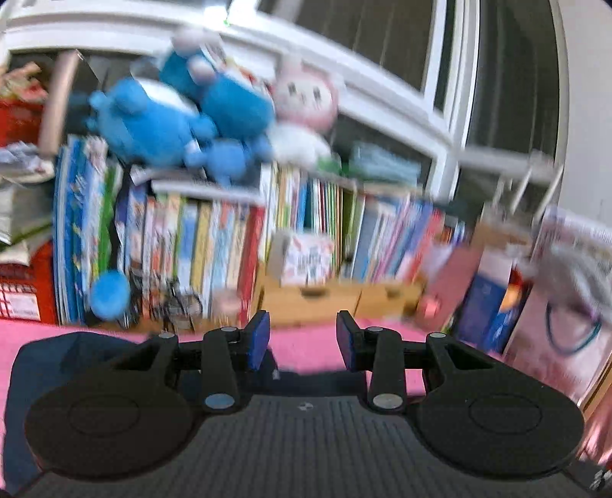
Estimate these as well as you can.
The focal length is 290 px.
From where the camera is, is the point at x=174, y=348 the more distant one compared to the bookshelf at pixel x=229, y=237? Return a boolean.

False

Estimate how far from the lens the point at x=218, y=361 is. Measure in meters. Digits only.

0.078

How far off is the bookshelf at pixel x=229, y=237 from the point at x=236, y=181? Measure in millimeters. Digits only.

98

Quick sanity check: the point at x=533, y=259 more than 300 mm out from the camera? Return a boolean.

True

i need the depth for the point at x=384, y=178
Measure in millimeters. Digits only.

653

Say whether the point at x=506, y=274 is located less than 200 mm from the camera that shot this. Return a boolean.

False

